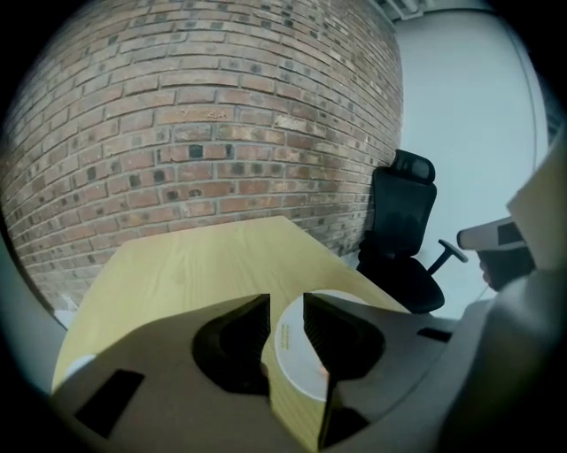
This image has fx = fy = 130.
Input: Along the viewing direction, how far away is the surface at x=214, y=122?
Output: 30.9 centimetres
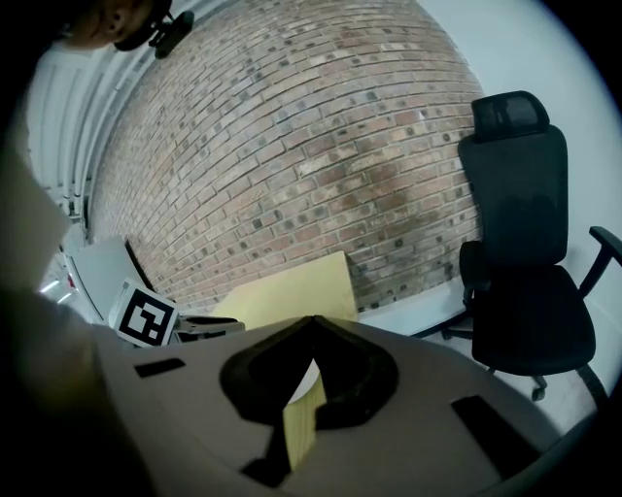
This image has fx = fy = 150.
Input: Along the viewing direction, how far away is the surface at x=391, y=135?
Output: 43.8 centimetres
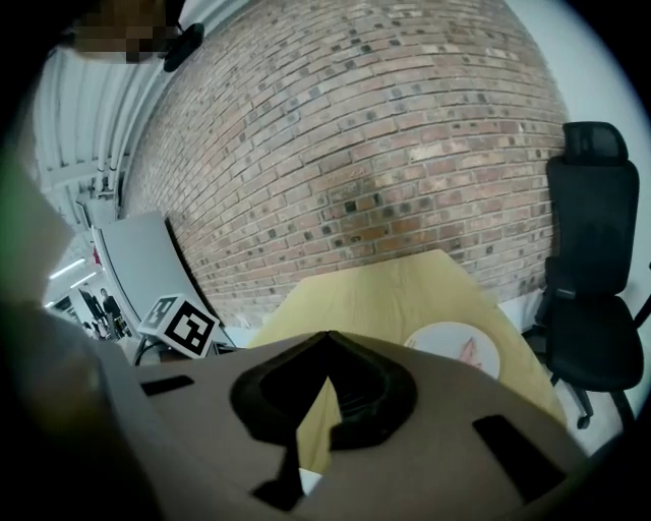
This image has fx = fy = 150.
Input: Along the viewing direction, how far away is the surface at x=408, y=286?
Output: 39.4 centimetres
